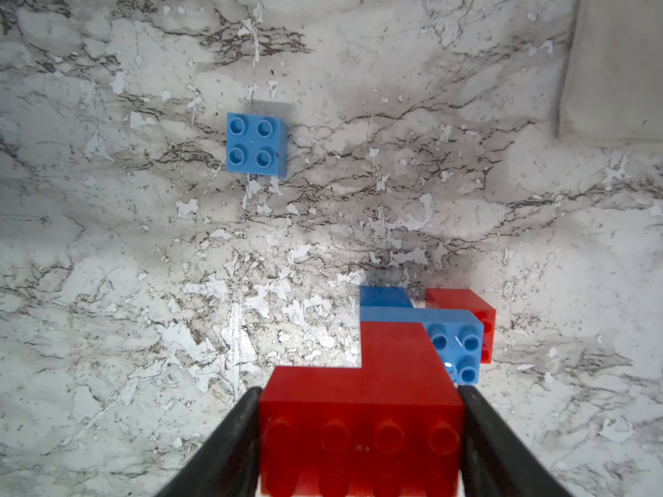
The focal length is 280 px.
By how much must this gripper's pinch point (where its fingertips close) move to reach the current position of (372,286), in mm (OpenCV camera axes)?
(21, -25, 99)

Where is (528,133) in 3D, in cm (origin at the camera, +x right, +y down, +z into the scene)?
(13.0, -7.1, 17.3)

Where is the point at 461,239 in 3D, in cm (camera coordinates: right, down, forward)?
(9.1, -0.6, 18.7)

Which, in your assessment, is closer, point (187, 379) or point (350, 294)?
point (350, 294)

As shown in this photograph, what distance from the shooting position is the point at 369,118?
7.14 inches

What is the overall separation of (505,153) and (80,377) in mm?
345

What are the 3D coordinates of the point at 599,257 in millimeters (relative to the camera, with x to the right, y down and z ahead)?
(188, 6, 180)

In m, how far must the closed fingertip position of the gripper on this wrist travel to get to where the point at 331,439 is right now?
0.019

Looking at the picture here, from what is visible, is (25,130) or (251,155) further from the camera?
(25,130)

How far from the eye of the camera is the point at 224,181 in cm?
19.7

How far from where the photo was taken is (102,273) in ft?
0.703

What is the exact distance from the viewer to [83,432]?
9.29 inches

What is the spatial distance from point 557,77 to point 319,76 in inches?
6.02

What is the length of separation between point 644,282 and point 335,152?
0.234m

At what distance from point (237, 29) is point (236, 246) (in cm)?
13.1

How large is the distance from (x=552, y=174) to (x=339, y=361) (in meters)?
0.192

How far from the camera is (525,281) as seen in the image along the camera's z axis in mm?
187

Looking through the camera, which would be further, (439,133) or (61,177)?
(61,177)

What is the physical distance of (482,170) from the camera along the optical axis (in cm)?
17.9

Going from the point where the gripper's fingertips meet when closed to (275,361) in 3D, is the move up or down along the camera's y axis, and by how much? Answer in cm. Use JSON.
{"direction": "down", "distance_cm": 2.9}

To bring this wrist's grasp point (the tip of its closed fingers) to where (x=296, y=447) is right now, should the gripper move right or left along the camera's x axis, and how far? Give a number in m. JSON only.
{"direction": "left", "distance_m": 0.018}

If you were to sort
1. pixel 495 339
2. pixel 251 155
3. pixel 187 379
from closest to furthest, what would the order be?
pixel 251 155, pixel 495 339, pixel 187 379

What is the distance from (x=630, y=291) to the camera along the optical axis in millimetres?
181

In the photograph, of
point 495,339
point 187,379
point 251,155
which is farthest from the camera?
point 187,379

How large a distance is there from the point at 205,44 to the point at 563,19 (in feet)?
0.744

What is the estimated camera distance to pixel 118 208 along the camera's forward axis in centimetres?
20.6

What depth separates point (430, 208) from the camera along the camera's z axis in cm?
18.6
